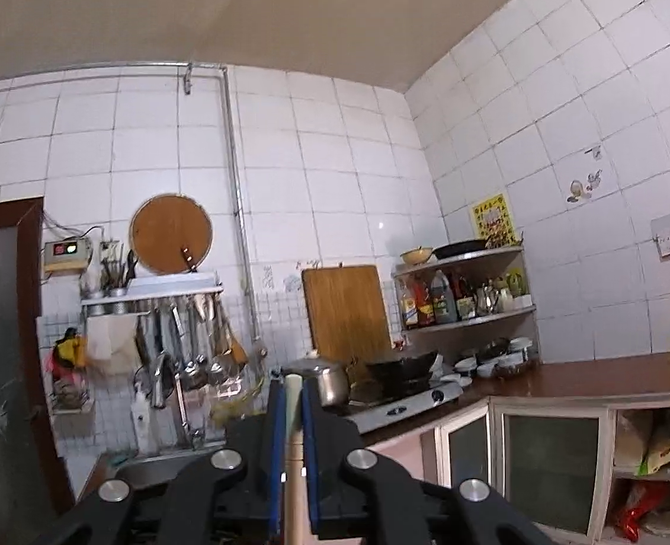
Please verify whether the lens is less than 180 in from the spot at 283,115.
Yes
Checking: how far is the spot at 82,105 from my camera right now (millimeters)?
About 1382 mm
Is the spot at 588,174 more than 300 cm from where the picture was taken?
No
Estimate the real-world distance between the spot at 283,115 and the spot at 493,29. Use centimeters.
About 141.2 cm
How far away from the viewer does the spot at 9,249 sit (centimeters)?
About 111.5 cm
